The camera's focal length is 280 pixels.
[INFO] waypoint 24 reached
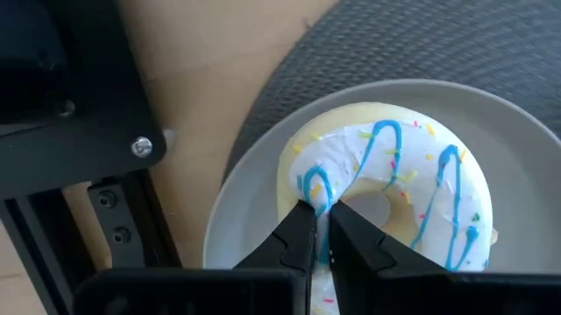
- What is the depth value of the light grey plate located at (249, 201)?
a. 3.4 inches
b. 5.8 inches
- b
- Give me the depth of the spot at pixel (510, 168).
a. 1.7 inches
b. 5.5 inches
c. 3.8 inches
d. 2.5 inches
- b
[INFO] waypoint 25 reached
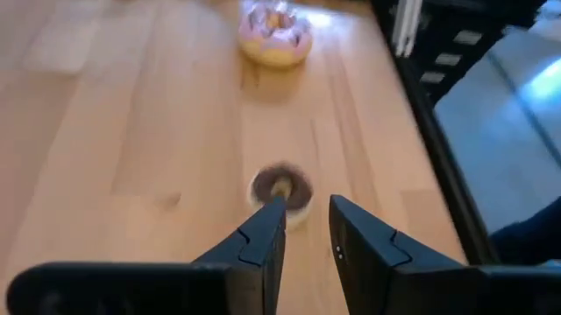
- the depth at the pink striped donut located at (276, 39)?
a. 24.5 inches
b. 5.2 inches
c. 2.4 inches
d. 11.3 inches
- d
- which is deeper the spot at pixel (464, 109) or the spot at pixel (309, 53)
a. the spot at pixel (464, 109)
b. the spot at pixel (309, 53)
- a
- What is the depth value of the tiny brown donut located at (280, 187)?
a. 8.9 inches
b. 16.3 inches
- a
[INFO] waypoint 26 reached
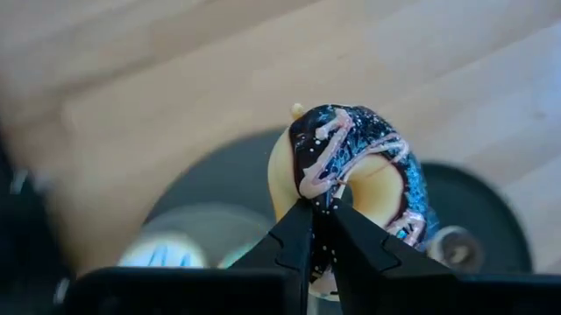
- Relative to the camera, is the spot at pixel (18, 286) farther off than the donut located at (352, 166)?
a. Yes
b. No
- a
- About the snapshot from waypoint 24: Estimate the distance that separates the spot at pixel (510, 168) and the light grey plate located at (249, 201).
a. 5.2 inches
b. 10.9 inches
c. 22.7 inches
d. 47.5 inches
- a
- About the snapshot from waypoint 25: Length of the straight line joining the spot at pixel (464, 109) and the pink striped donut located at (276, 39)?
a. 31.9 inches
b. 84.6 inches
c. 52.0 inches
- c
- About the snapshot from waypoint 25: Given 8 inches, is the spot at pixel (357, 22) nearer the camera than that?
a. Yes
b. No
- b
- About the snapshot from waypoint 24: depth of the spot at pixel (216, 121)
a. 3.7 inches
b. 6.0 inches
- b
